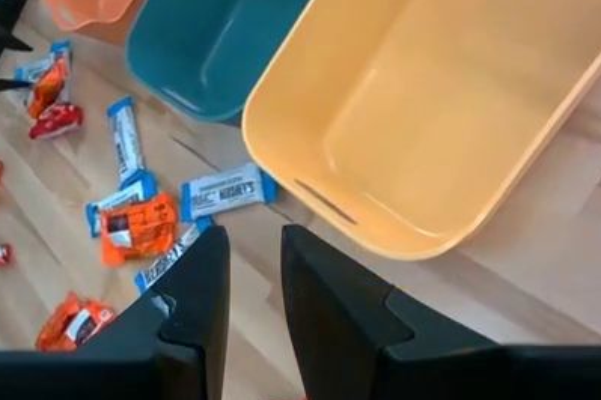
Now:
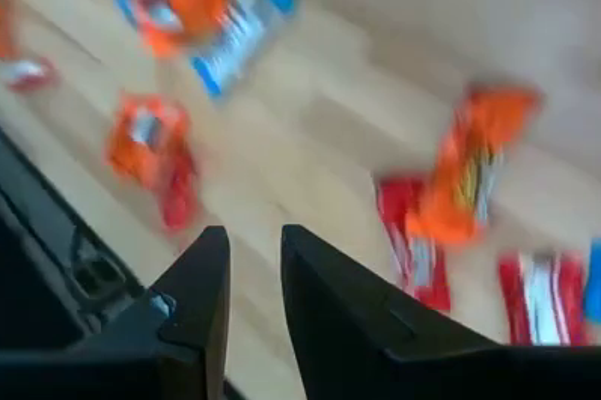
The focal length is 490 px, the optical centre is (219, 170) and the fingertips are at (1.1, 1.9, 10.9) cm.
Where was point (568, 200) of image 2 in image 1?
out of view
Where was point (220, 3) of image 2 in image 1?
[166, 235]
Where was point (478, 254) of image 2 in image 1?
out of view
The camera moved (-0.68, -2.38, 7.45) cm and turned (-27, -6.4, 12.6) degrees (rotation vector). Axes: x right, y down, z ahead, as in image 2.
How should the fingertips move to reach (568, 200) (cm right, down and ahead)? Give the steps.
Same point in image 1: out of view, so can't triangulate
Depth ≈ 21.1 cm
Right of the camera ≈ 15.2 cm
Down from the camera ≈ 1.3 cm
From the fingertips = (right, down, depth) − fingertips = (15.2, 1.3, 21.1) − (1.1, 1.9, 10.9) = (14.1, -0.6, 10.2) cm
Between the fingers? no
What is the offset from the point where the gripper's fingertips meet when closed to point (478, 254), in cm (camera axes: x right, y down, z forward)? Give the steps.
Same point in image 1: out of view, so can't triangulate
Depth ≈ 24.4 cm
Right of the camera ≈ 13.0 cm
Down from the camera ≈ 4.3 cm
From the fingertips = (right, down, depth) − fingertips = (13.0, 4.3, 24.4) − (1.1, 1.9, 10.9) = (11.9, 2.4, 13.5) cm
Between the fingers? no
